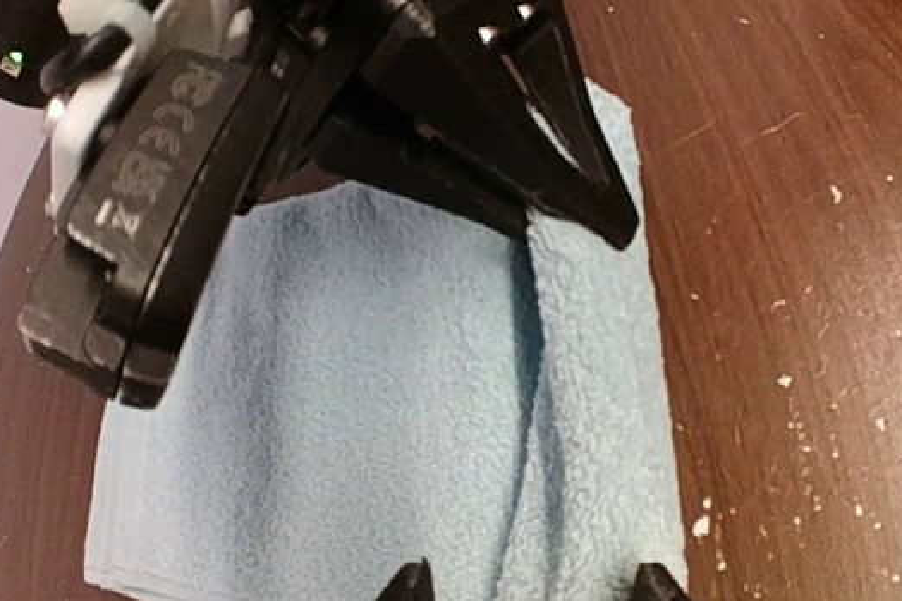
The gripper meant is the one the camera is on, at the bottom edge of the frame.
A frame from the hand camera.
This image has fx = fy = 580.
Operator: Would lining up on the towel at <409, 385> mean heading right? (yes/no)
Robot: No
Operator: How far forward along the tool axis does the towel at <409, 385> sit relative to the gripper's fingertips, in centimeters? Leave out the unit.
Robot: 8.0
